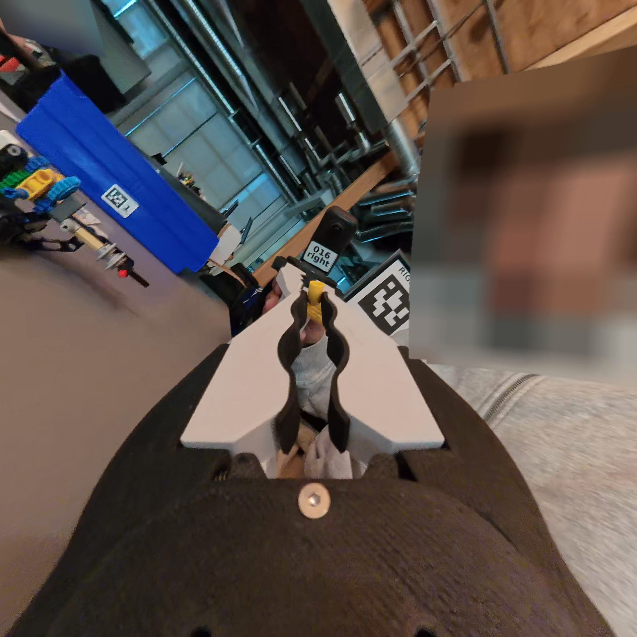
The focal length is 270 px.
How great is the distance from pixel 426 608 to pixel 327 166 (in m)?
5.070

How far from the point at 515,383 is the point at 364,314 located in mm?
592

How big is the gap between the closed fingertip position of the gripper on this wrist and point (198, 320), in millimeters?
299

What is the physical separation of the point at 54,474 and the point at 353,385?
11.9cm

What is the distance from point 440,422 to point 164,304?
34.5 cm

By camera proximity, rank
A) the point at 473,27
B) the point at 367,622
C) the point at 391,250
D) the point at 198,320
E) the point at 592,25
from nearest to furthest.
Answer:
the point at 367,622
the point at 198,320
the point at 592,25
the point at 473,27
the point at 391,250

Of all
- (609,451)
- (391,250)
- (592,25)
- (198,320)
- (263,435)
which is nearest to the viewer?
(263,435)

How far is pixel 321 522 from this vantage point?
48mm

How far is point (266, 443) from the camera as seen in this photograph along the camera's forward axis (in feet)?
0.222

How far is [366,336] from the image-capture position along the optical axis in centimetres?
9.9

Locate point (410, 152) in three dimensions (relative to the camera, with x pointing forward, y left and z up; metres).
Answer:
(2.629, -0.902, 1.637)

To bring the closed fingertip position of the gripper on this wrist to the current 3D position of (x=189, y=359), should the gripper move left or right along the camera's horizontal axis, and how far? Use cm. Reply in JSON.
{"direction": "left", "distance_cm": 13.0}

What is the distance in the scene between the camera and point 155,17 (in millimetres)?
4855

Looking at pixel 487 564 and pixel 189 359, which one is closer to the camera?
pixel 487 564

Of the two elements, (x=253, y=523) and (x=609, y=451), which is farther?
(x=609, y=451)

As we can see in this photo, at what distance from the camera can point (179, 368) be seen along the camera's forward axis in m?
0.239

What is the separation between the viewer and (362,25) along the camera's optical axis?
7.041ft

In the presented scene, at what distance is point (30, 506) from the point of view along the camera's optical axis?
0.088 metres

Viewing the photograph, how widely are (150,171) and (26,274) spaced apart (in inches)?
12.85

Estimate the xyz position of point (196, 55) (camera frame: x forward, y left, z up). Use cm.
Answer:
(486.9, 222.1, 479.6)

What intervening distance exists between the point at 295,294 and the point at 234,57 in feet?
19.842

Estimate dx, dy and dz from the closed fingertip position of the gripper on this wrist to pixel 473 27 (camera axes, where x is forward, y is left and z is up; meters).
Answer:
(2.011, -1.256, 2.345)

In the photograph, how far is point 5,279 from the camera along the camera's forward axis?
153 millimetres

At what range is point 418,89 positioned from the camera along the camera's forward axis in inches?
98.19

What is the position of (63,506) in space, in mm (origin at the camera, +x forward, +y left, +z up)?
(96, 91, -67)

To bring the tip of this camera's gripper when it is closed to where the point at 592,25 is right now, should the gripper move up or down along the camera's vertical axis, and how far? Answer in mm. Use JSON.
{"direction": "up", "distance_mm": 1843}

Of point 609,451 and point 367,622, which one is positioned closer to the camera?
point 367,622
